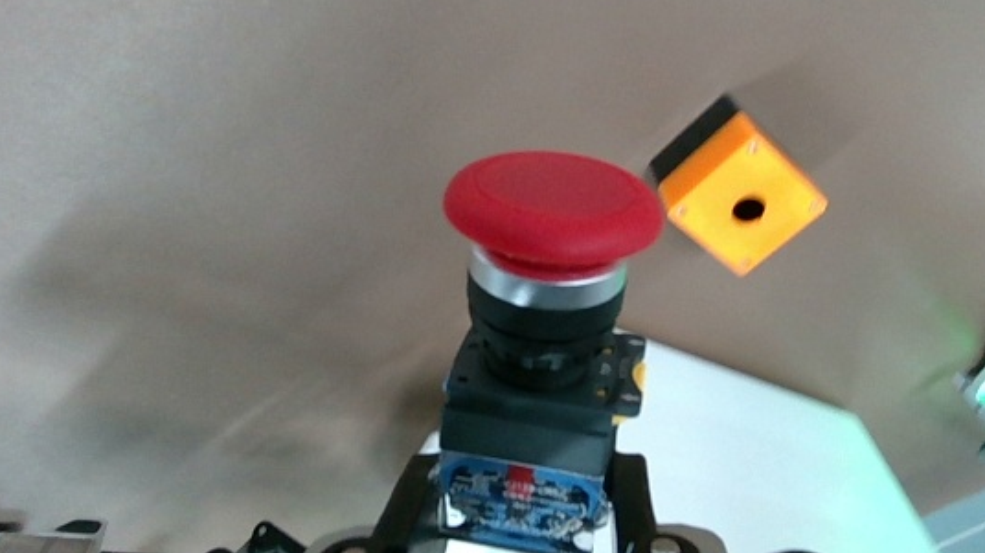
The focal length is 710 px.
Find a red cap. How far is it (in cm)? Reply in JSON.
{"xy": [554, 215], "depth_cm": 12.3}
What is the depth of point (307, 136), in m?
0.458
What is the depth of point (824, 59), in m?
0.463
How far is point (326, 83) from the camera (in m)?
0.438
